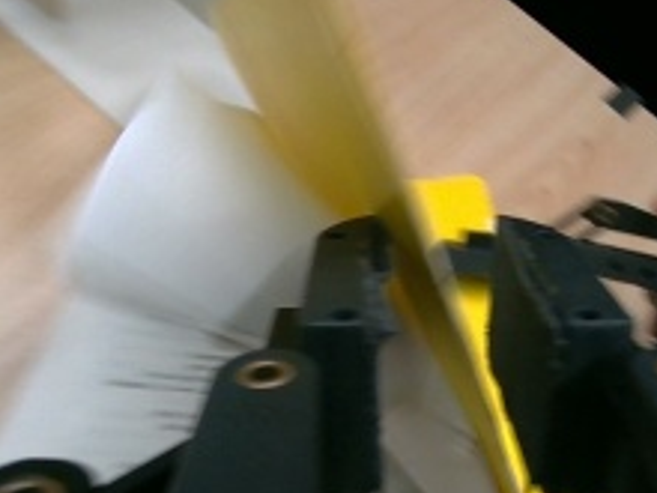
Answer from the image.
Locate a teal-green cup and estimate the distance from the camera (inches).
I don't see a teal-green cup.
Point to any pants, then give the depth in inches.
I can't tell, because I don't see any pants.
distance camera the white pages at pixel (x=177, y=201)
Use a full sentence.
The white pages at pixel (x=177, y=201) lie at roughly 10.4 in from the camera.
please estimate depth for pixel (x=153, y=198)
Use a full sentence.
In this image, the depth of pixel (x=153, y=198) is roughly 10.3 in.
